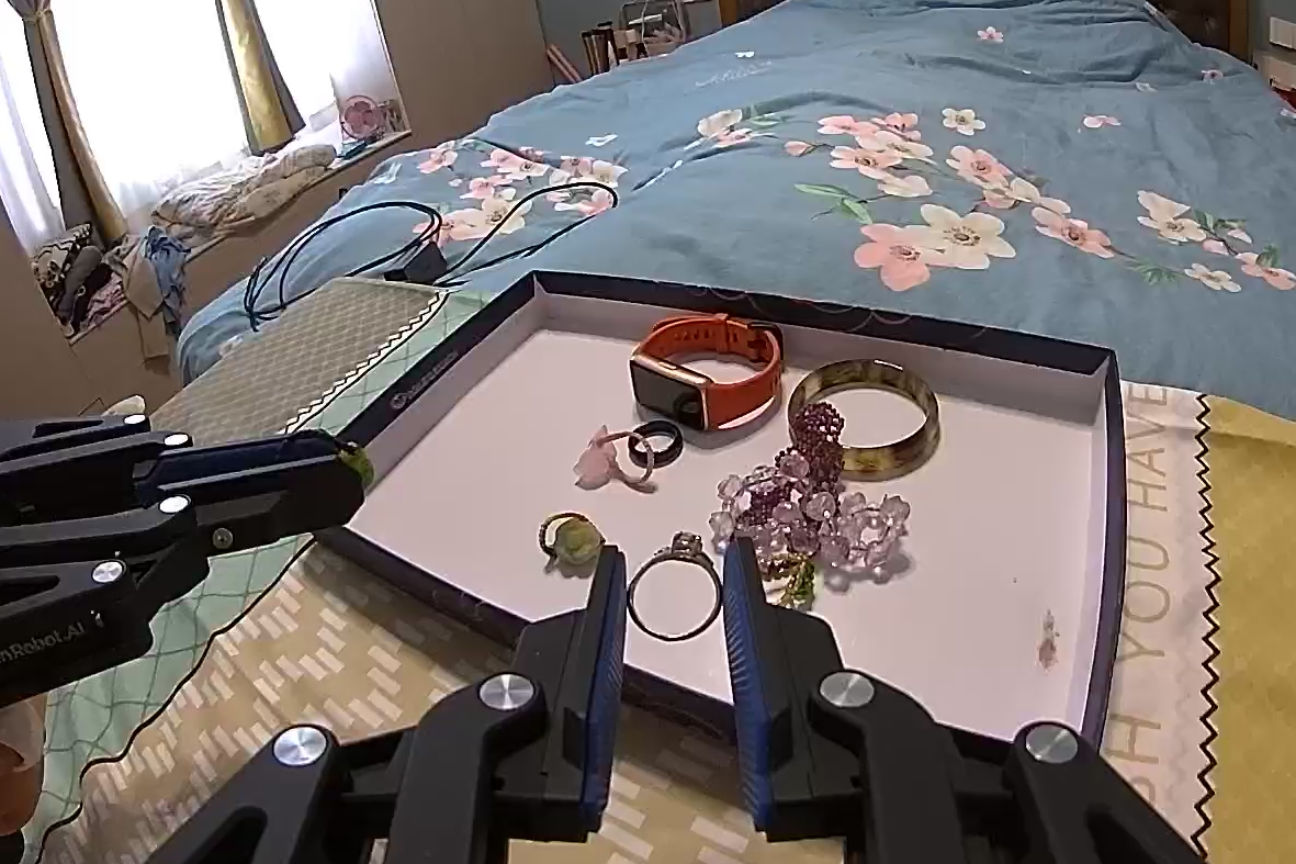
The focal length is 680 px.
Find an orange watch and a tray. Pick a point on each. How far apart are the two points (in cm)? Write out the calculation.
Orange watch: at (699, 400), depth ~ 27.3 cm
Tray: at (474, 439), depth ~ 30.6 cm
Offset across the image ~ 10.5 cm
Depth offset = 30.6 - 27.3 = 3.3 cm
Distance = sqrt(offset across the image**2 + depth offset**2) = sqrt(10.5**2 + 3.3**2) = 11.0 cm
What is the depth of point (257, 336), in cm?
45.3
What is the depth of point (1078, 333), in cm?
40.4
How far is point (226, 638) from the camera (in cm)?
22.5
